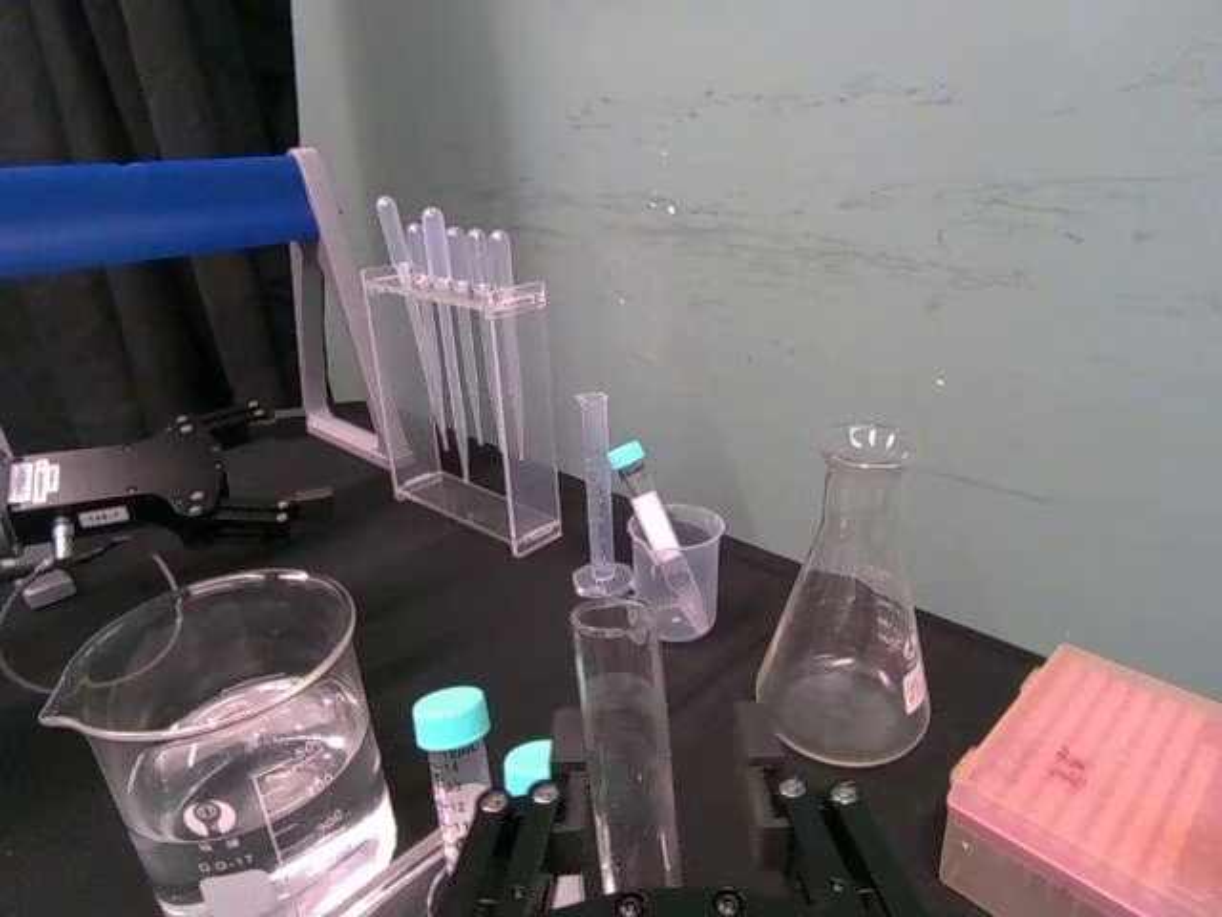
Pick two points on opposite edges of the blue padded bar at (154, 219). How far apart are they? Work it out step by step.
True size ≈ 6.7 cm
Opposite edges: (148, 164), (159, 257)
Size in pixels = √((159 - 148)² + (257 - 164)²) = 94 px
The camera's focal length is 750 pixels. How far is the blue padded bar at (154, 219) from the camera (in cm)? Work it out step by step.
Depth = focal length × true size / size in pixels = 750 × 6.7 / 94 = 53.5 cm
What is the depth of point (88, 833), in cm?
34.0
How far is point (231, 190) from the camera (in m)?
0.60
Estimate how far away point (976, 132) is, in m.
0.61
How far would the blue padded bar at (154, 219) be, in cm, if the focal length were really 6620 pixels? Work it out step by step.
Depth = focal length × true size / size in pixels = 6620 × 6.7 / 94 = 471.9 cm
